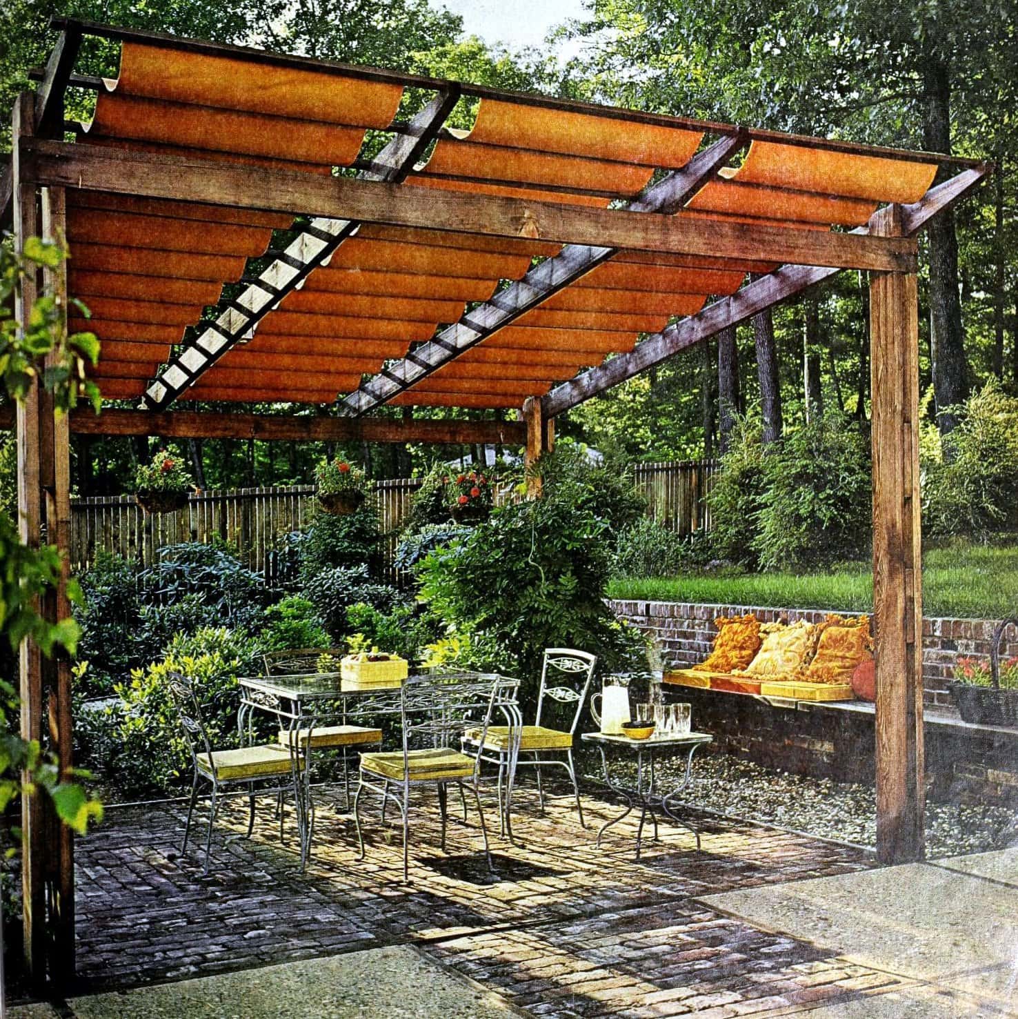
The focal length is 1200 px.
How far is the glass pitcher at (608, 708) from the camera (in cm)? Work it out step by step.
Edges: (610, 675), (610, 734)
Physical size ≈ 27.6 cm
Size in pixels = 734 − 675 = 59 px
Distance from the camera = focal length × physical size ÷ size in pixels = 1200 × 27.6 ÷ 59 = 561.4 cm
